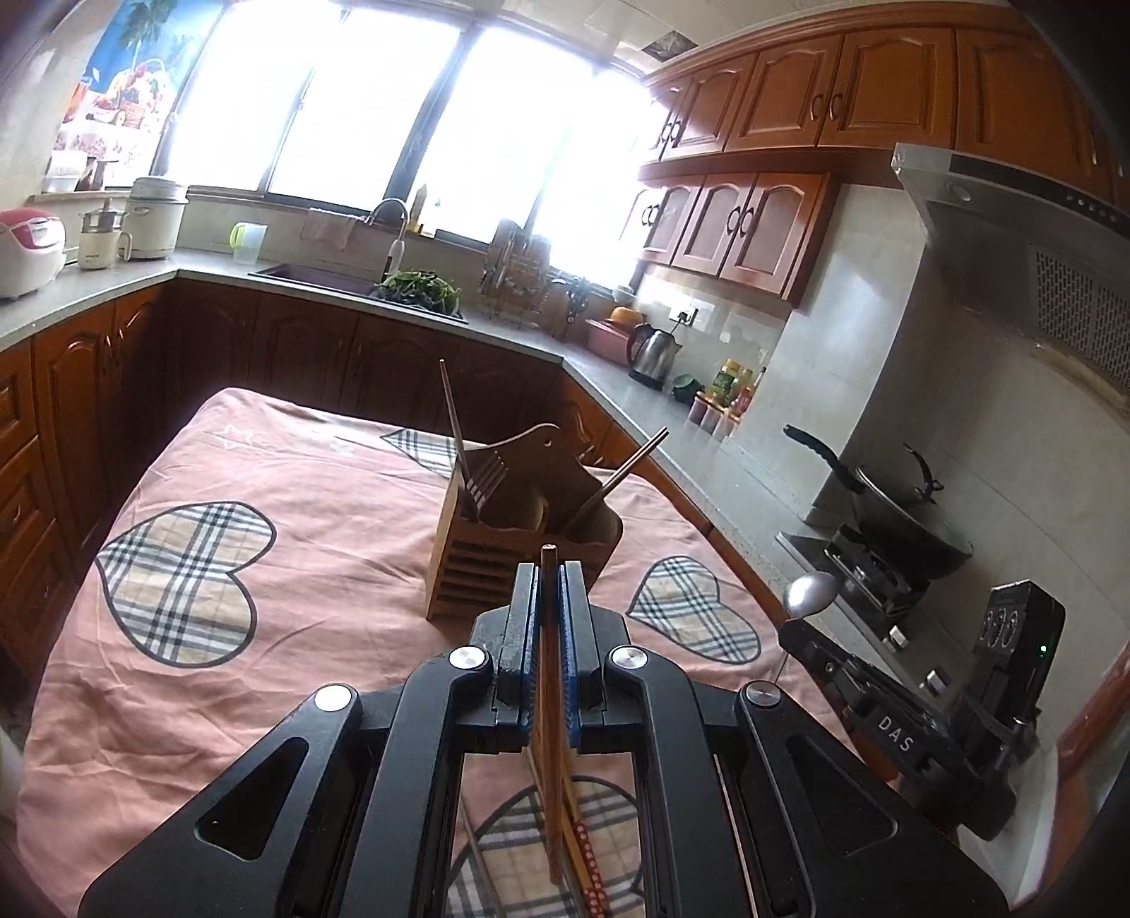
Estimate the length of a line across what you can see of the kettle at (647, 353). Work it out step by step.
Real size ≈ 19.9 cm
Edges: (626, 343), (671, 365)
Size in pixels = √((671 − 626)² + (365 − 343)²) = 50 px
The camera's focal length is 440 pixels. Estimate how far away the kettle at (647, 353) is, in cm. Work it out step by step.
Depth = focal length × real size / size in pixels = 440 × 19.9 / 50 = 175.1 cm
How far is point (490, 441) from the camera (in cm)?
158.7
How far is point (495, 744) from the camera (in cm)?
6.3
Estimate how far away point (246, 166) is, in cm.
133.5
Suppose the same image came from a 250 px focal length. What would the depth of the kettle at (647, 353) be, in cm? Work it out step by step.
Depth = focal length × real size / size in pixels = 250 × 19.9 / 50 = 99.5 cm
